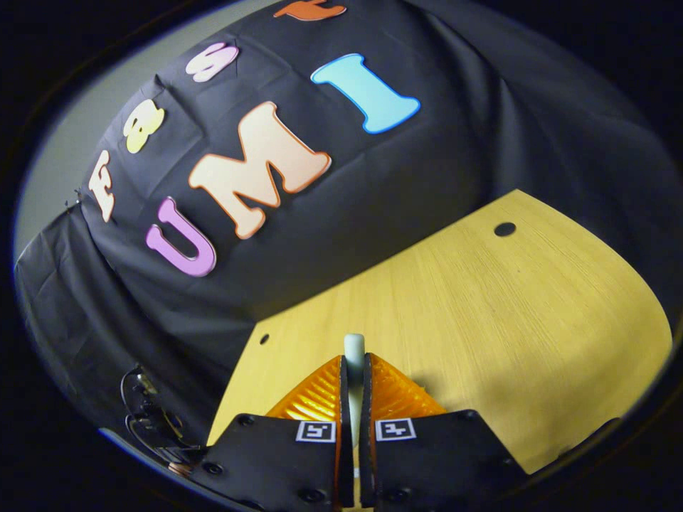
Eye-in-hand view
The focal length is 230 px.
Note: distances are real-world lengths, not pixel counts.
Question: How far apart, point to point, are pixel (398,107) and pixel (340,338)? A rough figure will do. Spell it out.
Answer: sixty-nine centimetres

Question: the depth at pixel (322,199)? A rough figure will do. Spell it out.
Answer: sixty-one centimetres

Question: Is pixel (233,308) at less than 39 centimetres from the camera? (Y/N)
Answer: N

